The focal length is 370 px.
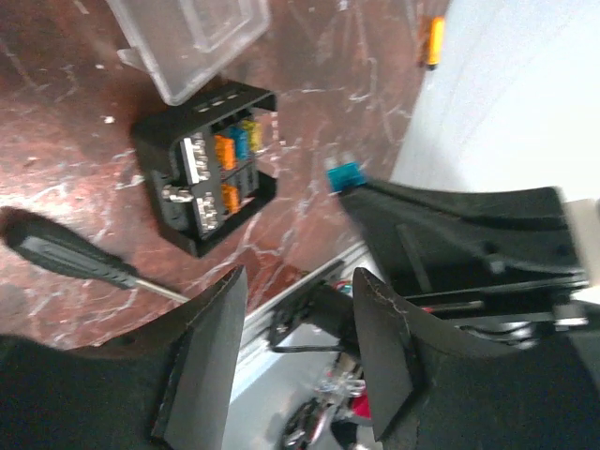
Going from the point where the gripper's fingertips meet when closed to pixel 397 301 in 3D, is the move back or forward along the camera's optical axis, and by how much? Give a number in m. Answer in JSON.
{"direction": "back", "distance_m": 0.046}

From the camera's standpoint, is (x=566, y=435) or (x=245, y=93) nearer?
(x=566, y=435)

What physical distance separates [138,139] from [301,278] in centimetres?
33.8

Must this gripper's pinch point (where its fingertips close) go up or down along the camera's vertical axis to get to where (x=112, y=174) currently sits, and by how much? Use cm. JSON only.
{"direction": "up", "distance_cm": 4.5}

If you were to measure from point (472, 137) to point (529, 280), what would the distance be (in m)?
0.539

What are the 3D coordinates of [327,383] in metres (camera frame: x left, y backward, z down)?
(-0.060, -0.826, 0.356)

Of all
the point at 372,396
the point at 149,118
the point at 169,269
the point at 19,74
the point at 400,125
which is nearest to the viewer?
the point at 372,396

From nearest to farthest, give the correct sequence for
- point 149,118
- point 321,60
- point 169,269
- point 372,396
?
point 372,396 → point 149,118 → point 169,269 → point 321,60

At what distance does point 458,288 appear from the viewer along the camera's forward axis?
202 mm

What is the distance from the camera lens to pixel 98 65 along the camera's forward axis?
0.164 metres

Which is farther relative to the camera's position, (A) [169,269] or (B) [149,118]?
(A) [169,269]

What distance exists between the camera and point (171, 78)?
17.4 cm

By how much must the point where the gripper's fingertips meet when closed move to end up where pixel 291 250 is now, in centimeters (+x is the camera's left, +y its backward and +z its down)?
(0.6, -27.7, 1.0)

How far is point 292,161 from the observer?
1.139 feet

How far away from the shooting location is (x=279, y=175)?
339 mm

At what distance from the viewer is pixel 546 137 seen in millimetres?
603

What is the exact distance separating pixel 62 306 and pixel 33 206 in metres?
0.062

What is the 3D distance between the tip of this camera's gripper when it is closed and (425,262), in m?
0.096

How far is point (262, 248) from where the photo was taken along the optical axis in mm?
366

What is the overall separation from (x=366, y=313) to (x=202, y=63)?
0.490 feet

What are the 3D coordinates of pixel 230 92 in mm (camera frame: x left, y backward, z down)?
(43, -223, -82)

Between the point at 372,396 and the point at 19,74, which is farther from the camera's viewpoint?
the point at 19,74

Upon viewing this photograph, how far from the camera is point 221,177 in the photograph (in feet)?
0.757

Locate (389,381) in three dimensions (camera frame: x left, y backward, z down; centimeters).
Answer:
(-2.1, -8.7, 3.7)

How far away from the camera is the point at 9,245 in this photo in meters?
0.154

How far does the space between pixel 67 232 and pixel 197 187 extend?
69 millimetres

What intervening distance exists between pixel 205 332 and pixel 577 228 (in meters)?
0.189
